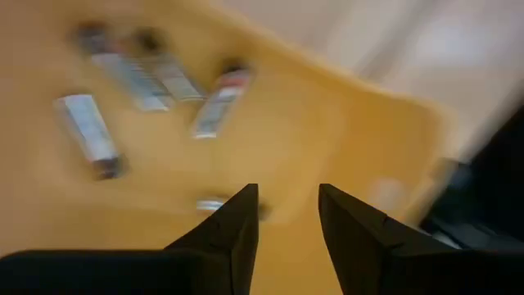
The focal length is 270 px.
How far does the small battery at (77, 106) lie from the point of view of this shot? -> 141 mm
Measure the gap from the fingertips to the yellow tray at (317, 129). -> 104 mm
Move the end effector until it points at the small battery at (77, 106) — how far in each direction, sideways and vertical? -> Left by 110 mm / up by 30 mm
